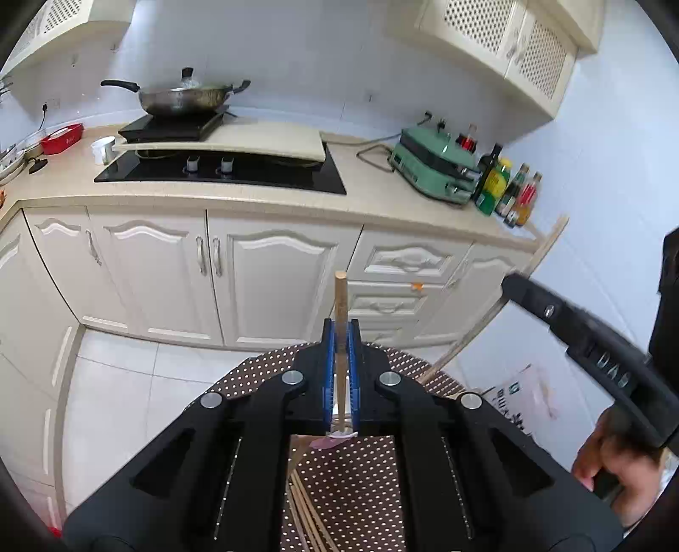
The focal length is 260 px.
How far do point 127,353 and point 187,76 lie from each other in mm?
1138

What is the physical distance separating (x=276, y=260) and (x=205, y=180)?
29.1 centimetres

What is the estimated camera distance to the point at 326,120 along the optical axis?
0.97 meters

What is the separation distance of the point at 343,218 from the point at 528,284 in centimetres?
53.8

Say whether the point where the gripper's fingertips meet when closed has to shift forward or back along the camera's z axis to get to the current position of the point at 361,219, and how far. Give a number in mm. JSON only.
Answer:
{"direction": "forward", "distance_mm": 521}

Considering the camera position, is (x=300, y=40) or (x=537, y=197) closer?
(x=300, y=40)

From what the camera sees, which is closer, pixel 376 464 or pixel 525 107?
pixel 376 464

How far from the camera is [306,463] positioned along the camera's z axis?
0.28 metres

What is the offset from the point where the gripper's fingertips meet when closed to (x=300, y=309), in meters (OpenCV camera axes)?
(-0.138, 0.125, 0.747)

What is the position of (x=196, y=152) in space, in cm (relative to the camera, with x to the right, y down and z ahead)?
(-39.4, -30.0, 59.1)

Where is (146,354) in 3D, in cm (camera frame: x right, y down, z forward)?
(-87.1, 41.4, 87.7)

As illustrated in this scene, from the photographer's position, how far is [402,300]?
944 millimetres

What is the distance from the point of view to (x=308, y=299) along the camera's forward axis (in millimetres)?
851

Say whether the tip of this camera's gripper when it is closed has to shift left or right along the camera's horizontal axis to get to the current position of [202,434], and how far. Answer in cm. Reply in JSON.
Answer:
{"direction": "left", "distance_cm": 3.6}

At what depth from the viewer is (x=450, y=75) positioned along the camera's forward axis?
865 mm

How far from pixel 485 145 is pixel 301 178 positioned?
1034 millimetres

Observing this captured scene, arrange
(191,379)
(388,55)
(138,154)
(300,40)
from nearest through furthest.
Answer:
(138,154)
(300,40)
(388,55)
(191,379)

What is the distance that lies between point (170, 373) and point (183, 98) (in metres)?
1.03

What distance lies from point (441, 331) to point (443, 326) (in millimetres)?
50

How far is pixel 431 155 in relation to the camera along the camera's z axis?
2.473 feet

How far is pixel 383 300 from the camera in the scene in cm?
92.4

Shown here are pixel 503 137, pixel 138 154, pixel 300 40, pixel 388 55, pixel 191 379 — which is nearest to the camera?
pixel 138 154

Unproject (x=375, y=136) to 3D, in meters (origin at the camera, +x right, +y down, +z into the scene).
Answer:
(0.152, -0.551, 1.051)

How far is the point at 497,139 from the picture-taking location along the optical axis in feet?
3.59

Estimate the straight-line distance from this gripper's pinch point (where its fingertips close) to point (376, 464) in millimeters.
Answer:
312

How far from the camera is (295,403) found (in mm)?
70

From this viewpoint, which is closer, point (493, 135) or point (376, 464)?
point (376, 464)
